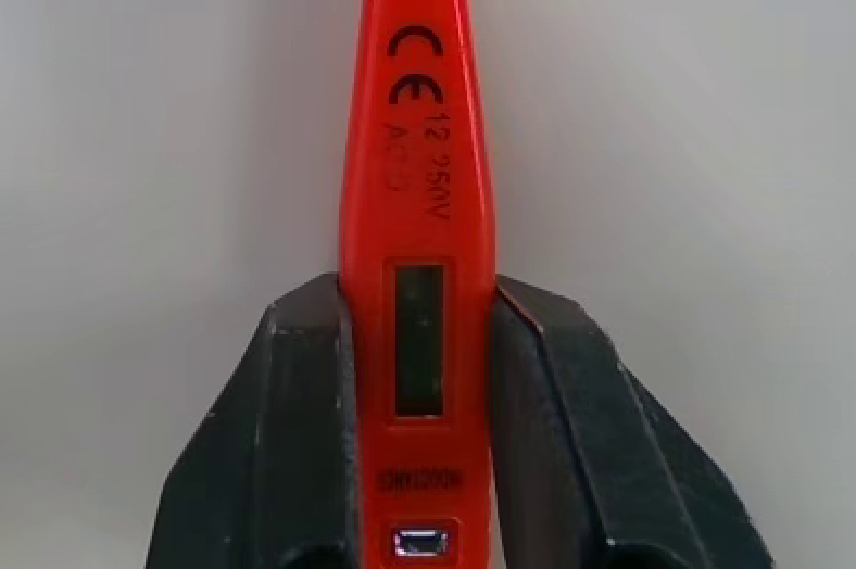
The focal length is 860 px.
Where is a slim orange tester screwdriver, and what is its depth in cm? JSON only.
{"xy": [418, 368], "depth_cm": 9.0}
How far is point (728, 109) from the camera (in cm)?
9.3
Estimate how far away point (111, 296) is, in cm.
9.6
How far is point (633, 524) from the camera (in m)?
0.063
